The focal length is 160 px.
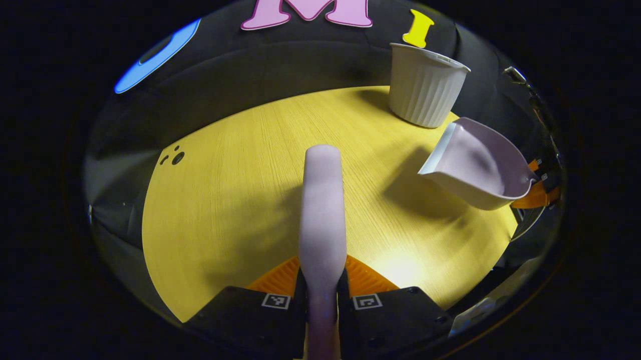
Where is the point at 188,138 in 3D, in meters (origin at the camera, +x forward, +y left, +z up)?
(0.362, 0.419, 0.169)

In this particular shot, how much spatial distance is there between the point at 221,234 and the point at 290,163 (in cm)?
18.8

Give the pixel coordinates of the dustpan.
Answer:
[475,170]

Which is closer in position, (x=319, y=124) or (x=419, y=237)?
(x=419, y=237)

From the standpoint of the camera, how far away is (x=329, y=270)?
3.87 inches

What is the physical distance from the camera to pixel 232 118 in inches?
15.25

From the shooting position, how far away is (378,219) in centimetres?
22.2

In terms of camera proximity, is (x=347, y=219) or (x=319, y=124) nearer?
(x=347, y=219)

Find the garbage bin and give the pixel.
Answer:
[425, 85]

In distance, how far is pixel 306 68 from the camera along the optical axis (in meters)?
0.33

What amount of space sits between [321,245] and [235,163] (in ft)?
0.90

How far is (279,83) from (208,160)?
0.30m

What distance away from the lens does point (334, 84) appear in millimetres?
424

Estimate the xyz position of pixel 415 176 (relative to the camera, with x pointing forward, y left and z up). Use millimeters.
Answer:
(262, -178, 17)

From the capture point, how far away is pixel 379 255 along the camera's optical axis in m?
0.19

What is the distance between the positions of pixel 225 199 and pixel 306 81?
1.372 ft

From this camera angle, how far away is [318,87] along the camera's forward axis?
0.42 m

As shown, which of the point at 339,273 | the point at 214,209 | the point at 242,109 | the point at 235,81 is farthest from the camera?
the point at 242,109

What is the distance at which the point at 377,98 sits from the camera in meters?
0.43
